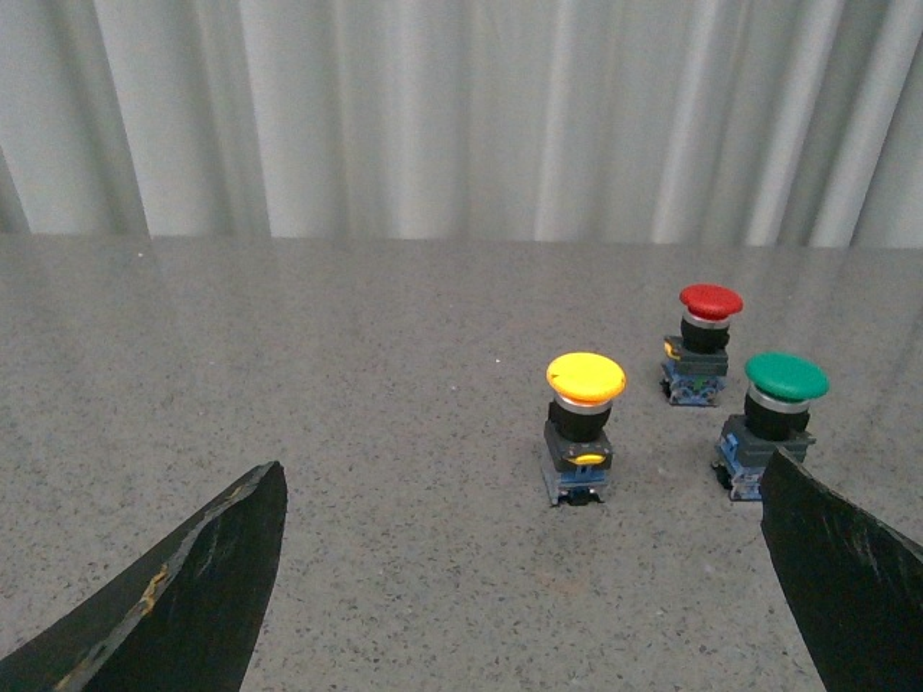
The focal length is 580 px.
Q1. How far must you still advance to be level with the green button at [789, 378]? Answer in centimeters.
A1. About 15.8 centimeters along the axis.

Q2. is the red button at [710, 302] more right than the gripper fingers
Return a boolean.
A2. True

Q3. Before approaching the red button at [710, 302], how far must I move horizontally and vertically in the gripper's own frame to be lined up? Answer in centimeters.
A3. The in-plane displacement from the gripper axis to the red button at [710, 302] amounts to 14.7 centimeters to the right and 8.1 centimeters down.

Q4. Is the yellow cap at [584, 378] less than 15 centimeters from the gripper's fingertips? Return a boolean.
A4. False

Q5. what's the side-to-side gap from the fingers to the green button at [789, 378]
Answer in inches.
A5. 6.0 inches to the right, more or less.

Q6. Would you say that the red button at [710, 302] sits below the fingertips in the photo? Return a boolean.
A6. False.

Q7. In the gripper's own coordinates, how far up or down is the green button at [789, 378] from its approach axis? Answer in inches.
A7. Move the gripper 3.2 inches down.

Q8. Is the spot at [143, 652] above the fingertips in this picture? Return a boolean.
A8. False.

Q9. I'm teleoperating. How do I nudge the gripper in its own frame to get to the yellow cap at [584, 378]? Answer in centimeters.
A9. Shift 5.2 centimeters to the right, 8.1 centimeters down and 16.0 centimeters forward.

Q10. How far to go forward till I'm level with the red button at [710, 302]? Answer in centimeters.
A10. Around 24.8 centimeters forward.

